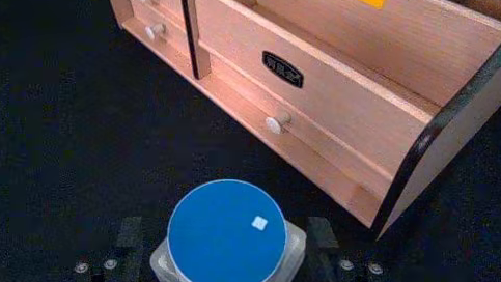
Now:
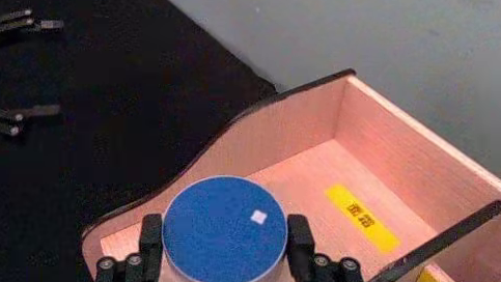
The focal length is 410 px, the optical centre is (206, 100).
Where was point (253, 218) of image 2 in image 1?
moved
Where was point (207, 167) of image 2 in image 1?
out of view
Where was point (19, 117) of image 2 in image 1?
out of view
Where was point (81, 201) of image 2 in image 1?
out of view
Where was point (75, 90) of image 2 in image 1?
out of view
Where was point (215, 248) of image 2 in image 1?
moved
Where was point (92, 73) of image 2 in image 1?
out of view
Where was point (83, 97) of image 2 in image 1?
out of view
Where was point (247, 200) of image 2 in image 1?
moved
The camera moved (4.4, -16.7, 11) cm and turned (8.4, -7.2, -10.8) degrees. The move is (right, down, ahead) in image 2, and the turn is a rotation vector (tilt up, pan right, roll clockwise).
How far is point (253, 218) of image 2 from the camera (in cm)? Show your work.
Match in image 1: it moved, so can't triangulate
Depth by eye ≈ 15.6 cm
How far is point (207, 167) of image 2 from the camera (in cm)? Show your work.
Match in image 1: out of view, so can't triangulate
Depth by eye ≈ 24.4 cm
